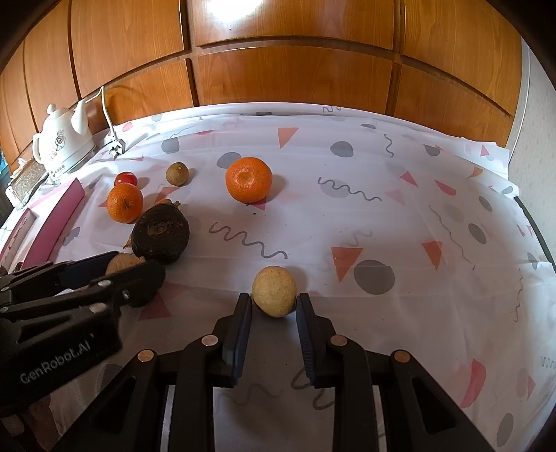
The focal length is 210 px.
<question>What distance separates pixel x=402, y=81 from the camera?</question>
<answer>Approximately 10.1 in.</answer>
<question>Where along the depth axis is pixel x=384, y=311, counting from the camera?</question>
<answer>4.6 in or so.</answer>
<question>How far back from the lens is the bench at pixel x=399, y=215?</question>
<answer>Looks like 6.9 in.</answer>
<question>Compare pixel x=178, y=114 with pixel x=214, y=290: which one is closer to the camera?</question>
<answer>Pretty sure it's pixel x=214, y=290.</answer>
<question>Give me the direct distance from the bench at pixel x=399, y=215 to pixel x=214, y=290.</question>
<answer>I get 6.8 in.</answer>
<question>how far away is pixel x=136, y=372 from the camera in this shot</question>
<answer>Estimated at 2.1 in.</answer>
